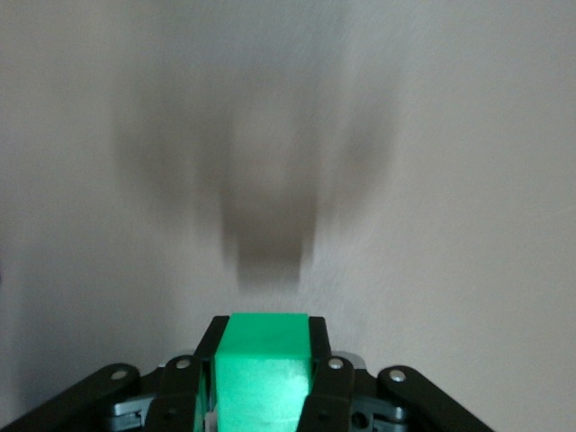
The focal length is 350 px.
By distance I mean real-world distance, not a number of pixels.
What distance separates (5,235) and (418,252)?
9.60 inches

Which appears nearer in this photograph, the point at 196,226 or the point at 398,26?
the point at 398,26

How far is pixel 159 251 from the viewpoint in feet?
0.67

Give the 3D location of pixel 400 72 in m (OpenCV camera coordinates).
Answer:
(0.055, -0.074, 0.175)

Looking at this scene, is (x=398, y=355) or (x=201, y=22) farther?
(x=398, y=355)

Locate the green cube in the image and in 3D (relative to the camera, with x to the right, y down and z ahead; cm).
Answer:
[261, 378], at (-1.0, 5.6, 12.2)

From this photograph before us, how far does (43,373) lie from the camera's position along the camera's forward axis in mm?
232

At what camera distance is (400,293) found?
20.7cm

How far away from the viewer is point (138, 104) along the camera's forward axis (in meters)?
0.18

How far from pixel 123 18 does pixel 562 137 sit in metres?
0.23

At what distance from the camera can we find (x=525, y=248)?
0.20 meters

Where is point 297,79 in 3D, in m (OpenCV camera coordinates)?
(0.003, -0.072, 0.178)

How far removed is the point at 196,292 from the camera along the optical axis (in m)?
0.21

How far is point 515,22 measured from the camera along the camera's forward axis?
167 millimetres

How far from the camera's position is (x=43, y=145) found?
0.19 m

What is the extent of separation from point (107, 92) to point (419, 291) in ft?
0.68

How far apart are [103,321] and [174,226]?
82mm
